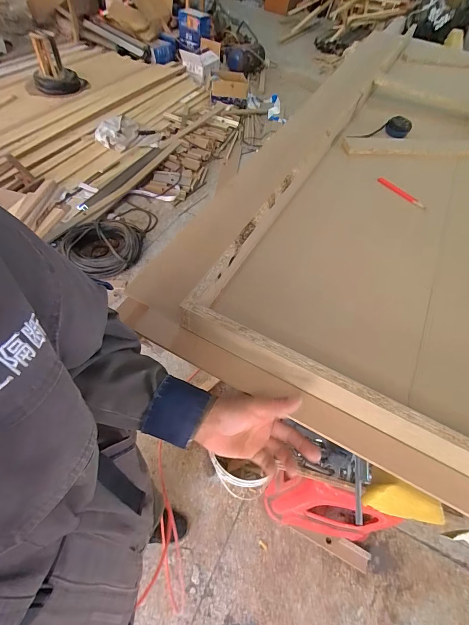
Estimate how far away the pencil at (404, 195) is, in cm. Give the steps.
Opposite edges: (377, 178), (424, 208)
True size across the line of sight ≈ 13.1 cm
Apparent size = √((424 - 377)² + (208 - 178)²) = 56 px
Focal length ≈ 320 px
Distance from the camera = focal length × true size / apparent size = 320 × 13.1 / 56 = 74.9 cm
